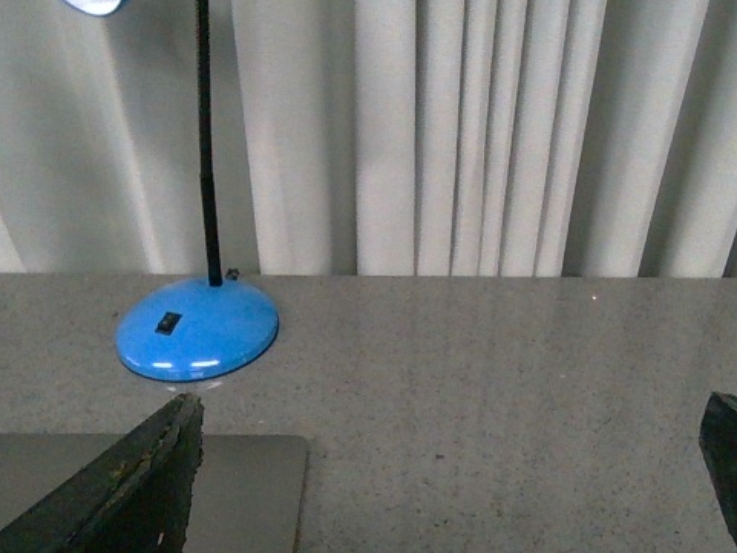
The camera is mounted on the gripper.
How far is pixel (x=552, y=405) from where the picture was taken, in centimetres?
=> Depth: 47 centimetres.
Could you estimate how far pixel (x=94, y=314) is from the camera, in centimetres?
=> Maybe 58 centimetres.
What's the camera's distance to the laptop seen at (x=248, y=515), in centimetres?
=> The depth is 38 centimetres.
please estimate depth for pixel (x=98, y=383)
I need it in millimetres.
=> That's 497 millimetres.
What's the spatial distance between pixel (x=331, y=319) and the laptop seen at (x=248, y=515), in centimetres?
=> Best guess: 23 centimetres.
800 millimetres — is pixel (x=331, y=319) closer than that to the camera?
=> yes
